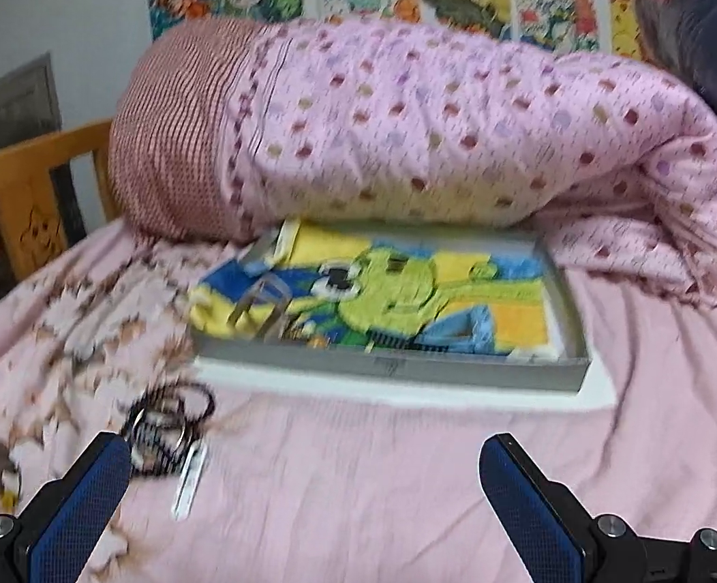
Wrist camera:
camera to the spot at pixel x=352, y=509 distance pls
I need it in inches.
8.9 in

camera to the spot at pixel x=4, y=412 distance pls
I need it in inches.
10.5 in

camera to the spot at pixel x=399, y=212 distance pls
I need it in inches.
19.7 in

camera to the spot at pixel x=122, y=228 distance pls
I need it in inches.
24.1 in

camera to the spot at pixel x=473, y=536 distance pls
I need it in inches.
8.1 in

